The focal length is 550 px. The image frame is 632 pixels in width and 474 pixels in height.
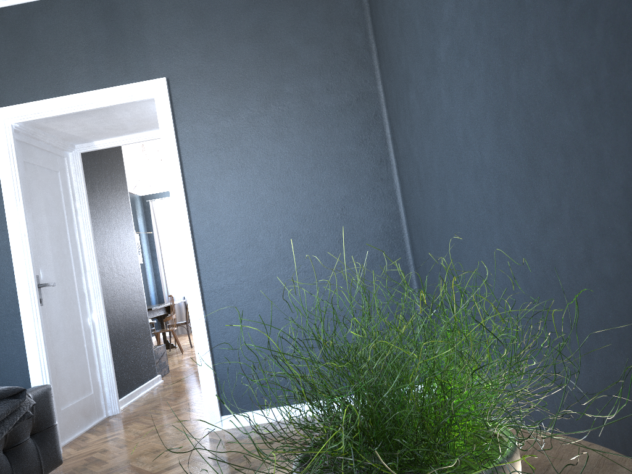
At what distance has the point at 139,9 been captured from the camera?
11.7 feet

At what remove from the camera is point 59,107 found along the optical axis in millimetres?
3545

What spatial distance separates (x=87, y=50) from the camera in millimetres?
3580

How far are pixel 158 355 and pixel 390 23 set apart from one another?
4453 mm

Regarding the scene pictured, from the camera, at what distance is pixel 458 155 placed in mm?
1851

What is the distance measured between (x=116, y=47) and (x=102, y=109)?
0.45m

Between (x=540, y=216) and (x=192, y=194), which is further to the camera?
(x=192, y=194)

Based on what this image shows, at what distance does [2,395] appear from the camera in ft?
7.51

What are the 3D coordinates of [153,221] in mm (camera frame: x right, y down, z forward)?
(-3306, -498, 11125)

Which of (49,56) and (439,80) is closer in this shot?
(439,80)

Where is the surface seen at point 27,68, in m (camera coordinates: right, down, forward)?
(-1.89, -1.17, 3.59)

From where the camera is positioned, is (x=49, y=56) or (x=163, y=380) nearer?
(x=49, y=56)

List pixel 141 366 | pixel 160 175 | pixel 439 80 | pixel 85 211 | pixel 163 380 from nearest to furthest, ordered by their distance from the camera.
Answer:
pixel 439 80
pixel 85 211
pixel 141 366
pixel 163 380
pixel 160 175

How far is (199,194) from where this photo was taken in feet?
11.5

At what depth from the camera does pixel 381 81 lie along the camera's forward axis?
348 centimetres

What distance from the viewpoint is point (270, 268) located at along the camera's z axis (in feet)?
11.4

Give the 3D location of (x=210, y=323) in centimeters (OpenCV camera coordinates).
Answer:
(-67, 49, 349)

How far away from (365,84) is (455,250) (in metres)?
1.70

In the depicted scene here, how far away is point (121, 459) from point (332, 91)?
8.42 ft

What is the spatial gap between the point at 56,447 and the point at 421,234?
2.14 m

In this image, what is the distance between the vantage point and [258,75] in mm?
3524

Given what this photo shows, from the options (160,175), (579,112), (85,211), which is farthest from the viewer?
(160,175)

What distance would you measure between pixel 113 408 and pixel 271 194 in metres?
2.33
